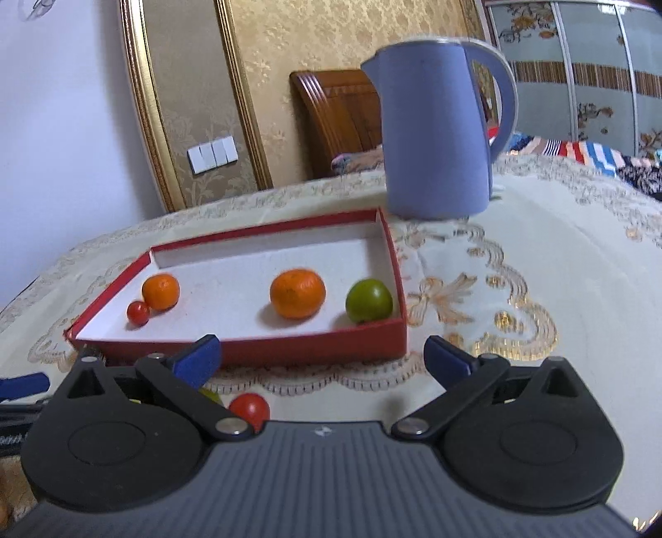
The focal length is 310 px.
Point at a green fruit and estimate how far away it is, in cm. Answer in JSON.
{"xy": [368, 301], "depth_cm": 20.9}
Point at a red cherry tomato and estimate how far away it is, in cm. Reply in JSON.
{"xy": [139, 311], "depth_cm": 27.5}
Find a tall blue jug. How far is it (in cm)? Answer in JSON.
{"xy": [440, 155], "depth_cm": 33.8}
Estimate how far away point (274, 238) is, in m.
0.366
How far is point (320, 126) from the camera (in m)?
1.156
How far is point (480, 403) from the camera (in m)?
0.066
